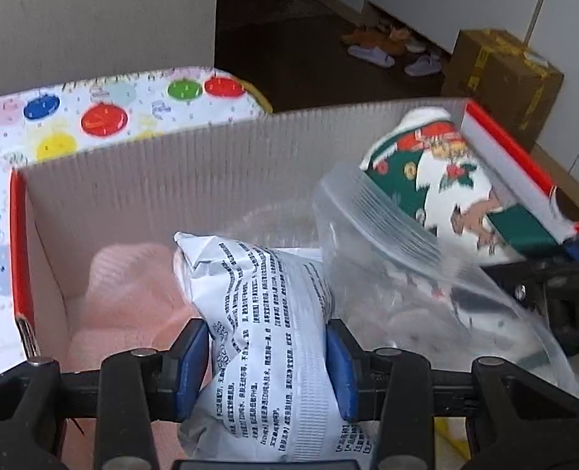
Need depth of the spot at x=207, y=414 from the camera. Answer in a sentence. The distance from the camera to the spot at x=207, y=414 comes out to 0.121 metres.
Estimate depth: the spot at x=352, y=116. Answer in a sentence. In this image, the depth of the spot at x=352, y=116 is roughly 0.261 metres.
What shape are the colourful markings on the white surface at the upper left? They are round, like spots or dots.
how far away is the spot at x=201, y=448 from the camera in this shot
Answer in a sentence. From where the picture was taken, the spot at x=201, y=448 is about 0.121 metres away.
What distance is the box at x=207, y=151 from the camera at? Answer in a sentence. Seen from the camera, the box at x=207, y=151 lies at a depth of 0.236 metres.
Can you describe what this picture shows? A gripper reaches into an open box with red edges, around a crinkled silvery-white package with dark printed text, with other packaged items beside it.
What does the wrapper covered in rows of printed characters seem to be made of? Shiny, crinkled plastic film
